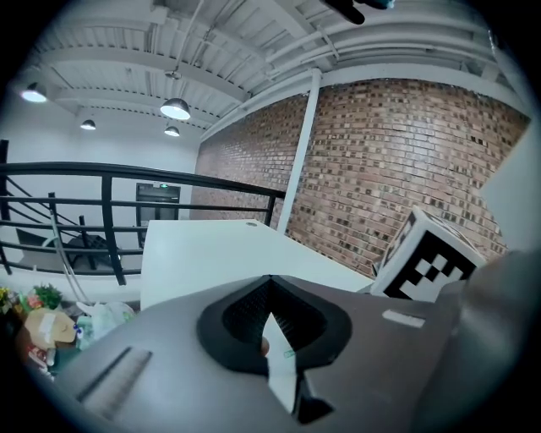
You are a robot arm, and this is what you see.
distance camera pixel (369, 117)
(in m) 0.826
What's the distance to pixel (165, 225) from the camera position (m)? 0.442
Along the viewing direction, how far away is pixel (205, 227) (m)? 0.539
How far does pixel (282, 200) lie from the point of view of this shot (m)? 1.560
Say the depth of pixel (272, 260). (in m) 0.417
